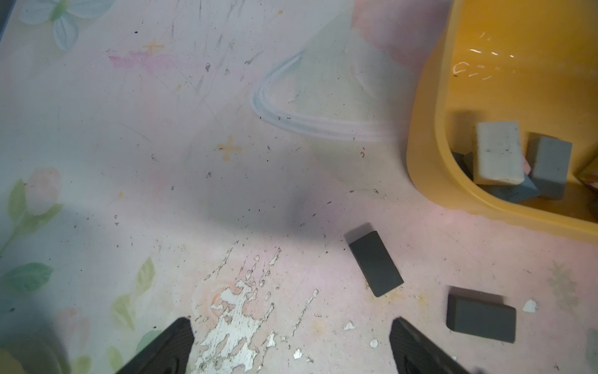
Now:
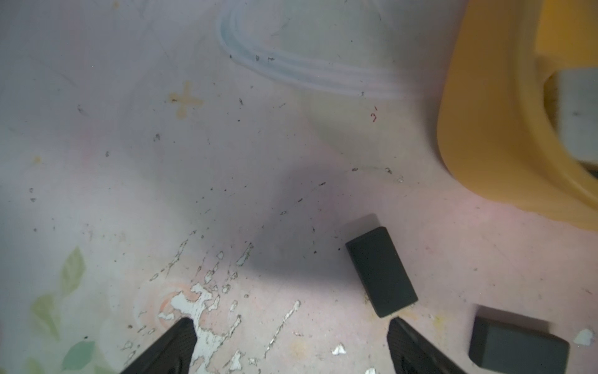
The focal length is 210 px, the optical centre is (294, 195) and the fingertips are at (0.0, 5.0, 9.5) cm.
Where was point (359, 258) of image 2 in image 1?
[359, 255]
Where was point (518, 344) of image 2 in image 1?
[479, 312]
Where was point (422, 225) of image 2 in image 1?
[403, 228]
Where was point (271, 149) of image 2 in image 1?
[291, 179]
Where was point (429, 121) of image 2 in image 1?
[402, 155]
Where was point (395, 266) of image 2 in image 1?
[386, 259]
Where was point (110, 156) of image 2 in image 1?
[174, 189]
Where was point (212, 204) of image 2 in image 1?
[249, 220]
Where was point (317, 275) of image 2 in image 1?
[329, 269]
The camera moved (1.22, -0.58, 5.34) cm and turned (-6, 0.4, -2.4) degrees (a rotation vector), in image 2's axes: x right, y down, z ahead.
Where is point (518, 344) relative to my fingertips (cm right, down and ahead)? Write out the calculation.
Same point in image 1: (479, 312)
Lens distortion: small
Corrected for the turn = (479, 312) rotated by (6, -0.4, 2.4) degrees = (463, 291)
Disparity in x = 463 - 518 = -55 px
Pixels from centre = 463 - 294 = 169 px
Depth = (focal length * move right - pixels from centre * move ahead) / disparity = (210 * 1.22 - 169 * 5.34) / (-55) = (256.2 - 902.46) / (-55) = -646.26 / (-55) = 11.8 cm
Right of the camera: about 12.7 cm
Down from the camera: about 7.9 cm
From the fingertips = (right, down, depth) - fingertips = (12.7, 7.9, 11.8) - (0.0, 5.0, 9.5) = (12.7, 2.9, 2.3) cm
Between the fingers? no
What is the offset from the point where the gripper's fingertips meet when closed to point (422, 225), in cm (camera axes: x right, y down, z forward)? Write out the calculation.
Same point in image 1: (403, 228)
Lens distortion: small
Corrected for the turn = (403, 228) rotated by (6, -0.4, 2.4) degrees = (399, 210)
Disparity in x = 399 - 422 = -23 px
Pixels from centre = 399 - 294 = 105 px
Depth = (focal length * move right - pixels from centre * move ahead) / disparity = (210 * 1.22 - 105 * 5.34) / (-23) = (256.2 - 560.7) / (-23) = -304.5 / (-23) = 13.2 cm
Right of the camera: about 8.1 cm
Down from the camera: about 1.7 cm
From the fingertips = (right, down, depth) - fingertips = (8.1, 1.7, 13.2) - (0.0, 5.0, 9.5) = (8.1, -3.3, 3.7) cm
Between the fingers? no
